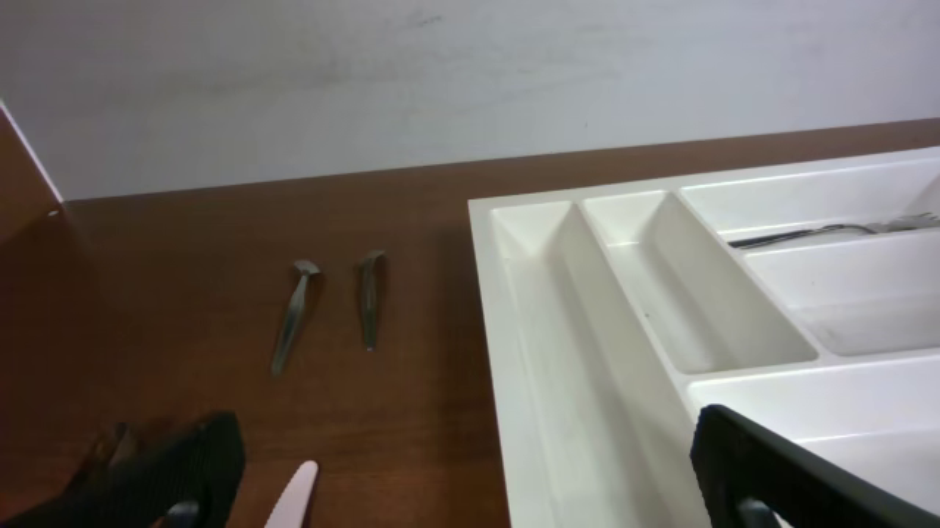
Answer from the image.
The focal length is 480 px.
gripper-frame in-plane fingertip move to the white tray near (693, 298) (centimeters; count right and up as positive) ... [16.9, -10.9]
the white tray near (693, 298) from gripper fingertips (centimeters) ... 31.5
